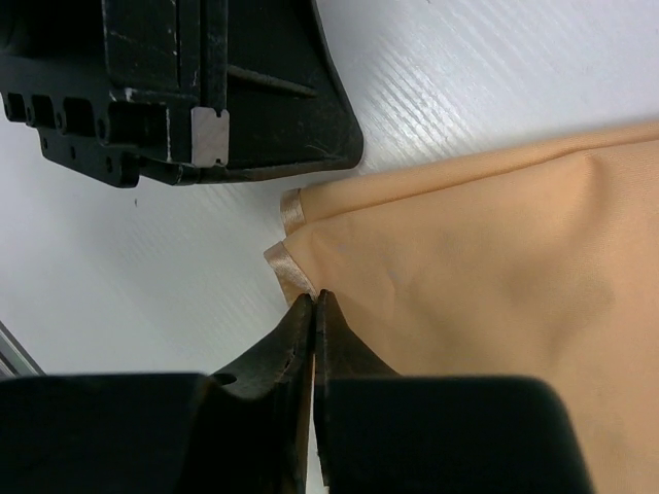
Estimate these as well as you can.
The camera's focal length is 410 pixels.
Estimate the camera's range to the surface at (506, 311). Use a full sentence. From where the picture was taken, the surface at (506, 311) is about 0.157 m away.
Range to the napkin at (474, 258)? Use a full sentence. Measured from the camera, the napkin at (474, 258) is 0.156 m away.
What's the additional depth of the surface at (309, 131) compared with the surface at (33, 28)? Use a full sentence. Depth-wise, the surface at (309, 131) exceeds the surface at (33, 28) by 0.060 m.
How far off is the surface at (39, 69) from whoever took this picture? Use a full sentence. Seen from the camera, the surface at (39, 69) lies at a depth of 0.078 m.
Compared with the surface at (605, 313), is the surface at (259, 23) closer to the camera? yes
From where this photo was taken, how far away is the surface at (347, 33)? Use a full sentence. The surface at (347, 33) appears at a camera distance of 0.154 m.
